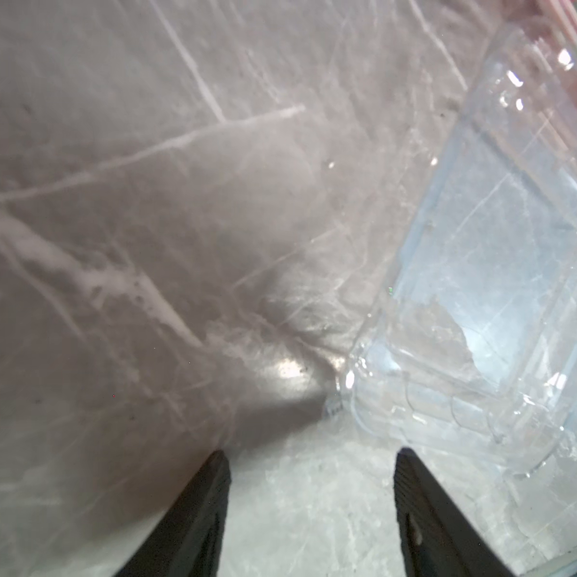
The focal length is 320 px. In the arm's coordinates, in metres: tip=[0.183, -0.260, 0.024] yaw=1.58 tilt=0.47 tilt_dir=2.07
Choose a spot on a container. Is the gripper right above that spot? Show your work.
Container: pixel (523, 255)
Going straight down, the gripper lands at: (300, 439)
Gap right in the image ≈ 0.095 m
Gap up in the image ≈ 0.050 m
Image right, in the arm's axes = (cos(yaw), sin(yaw)) = (cos(1.58), sin(1.58)) = (-0.009, 1.000)
Image up, in the arm's axes = (-sin(yaw), cos(yaw)) = (-1.000, -0.009)
Move = gap right × image right + gap up × image up = 0.095 × (-0.009, 1.000) + 0.050 × (-1.000, -0.009) = (-0.051, 0.095) m
New position = tip + move = (0.183, -0.260) + (-0.051, 0.095) = (0.132, -0.165) m
Distance to move = √((-0.051)² + 0.095²) = 0.108 m
Lined up (within 0.02 m)? 0.108 ≥ 0.02, so no
